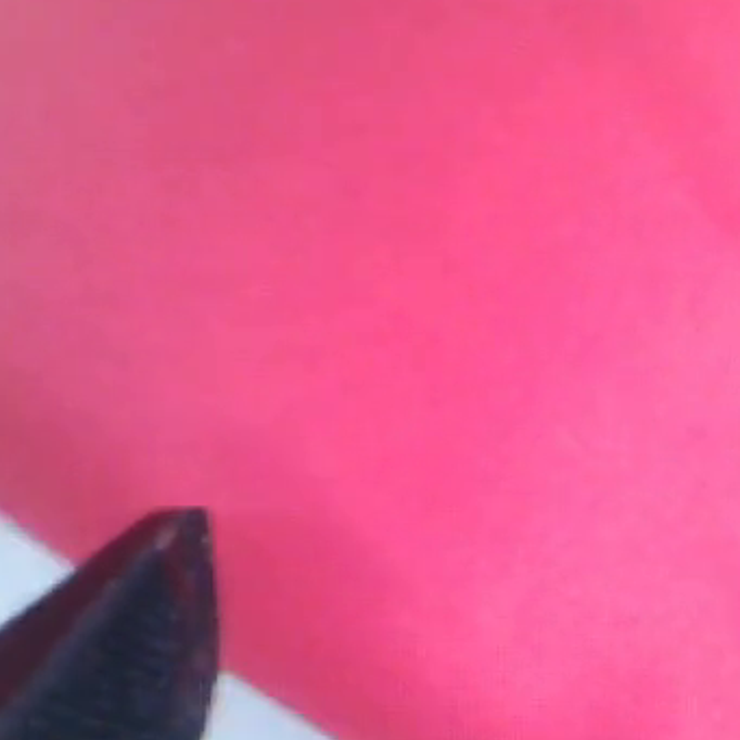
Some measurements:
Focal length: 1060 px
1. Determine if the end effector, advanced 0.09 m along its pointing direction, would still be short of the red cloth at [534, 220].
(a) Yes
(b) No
(b)
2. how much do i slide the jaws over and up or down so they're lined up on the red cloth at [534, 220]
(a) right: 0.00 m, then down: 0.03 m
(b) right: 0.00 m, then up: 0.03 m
(b)
